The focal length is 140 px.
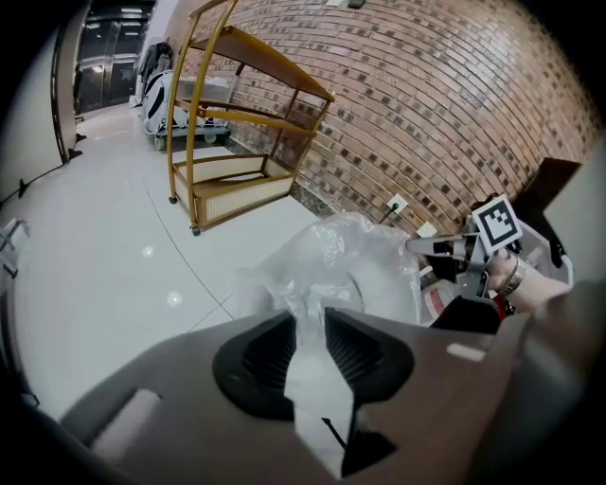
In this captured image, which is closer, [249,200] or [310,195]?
[249,200]

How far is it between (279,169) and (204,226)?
617 mm

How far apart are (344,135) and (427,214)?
642mm

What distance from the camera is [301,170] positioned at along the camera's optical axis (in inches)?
35.62

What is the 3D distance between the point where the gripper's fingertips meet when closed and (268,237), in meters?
0.605

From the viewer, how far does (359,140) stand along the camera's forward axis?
66.1 cm

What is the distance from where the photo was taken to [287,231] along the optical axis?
0.762m

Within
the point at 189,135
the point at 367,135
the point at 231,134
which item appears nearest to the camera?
the point at 189,135

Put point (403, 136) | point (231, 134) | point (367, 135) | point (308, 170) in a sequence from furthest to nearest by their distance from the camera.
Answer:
point (231, 134) → point (308, 170) → point (367, 135) → point (403, 136)

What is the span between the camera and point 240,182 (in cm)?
83.4

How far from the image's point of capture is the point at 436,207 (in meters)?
0.615

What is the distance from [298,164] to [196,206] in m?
0.649

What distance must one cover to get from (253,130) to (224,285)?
3.709 feet

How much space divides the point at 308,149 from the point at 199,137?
109.0 cm

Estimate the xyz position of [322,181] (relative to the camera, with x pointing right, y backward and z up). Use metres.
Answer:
(0.100, -0.876, 0.384)

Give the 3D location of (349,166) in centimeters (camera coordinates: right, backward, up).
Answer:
(24.8, -75.3, 43.3)

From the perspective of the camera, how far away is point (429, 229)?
677mm

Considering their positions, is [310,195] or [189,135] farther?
[310,195]

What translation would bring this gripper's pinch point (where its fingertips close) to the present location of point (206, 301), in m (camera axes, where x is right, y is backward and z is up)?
(-0.329, -0.276, -0.142)

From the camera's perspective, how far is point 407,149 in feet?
1.854

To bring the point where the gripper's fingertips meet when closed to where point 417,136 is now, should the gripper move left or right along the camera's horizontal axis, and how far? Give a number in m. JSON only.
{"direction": "right", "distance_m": 0.541}

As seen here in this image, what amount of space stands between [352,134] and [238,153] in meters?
0.958

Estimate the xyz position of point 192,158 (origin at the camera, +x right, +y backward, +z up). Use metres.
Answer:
(-0.326, -0.311, 0.236)

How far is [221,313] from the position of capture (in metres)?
0.386

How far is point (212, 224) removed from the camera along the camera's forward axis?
0.572 meters

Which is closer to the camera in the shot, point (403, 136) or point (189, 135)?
point (189, 135)

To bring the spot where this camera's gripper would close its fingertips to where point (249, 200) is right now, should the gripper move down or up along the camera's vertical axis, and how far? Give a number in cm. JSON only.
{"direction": "up", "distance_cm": 25.2}
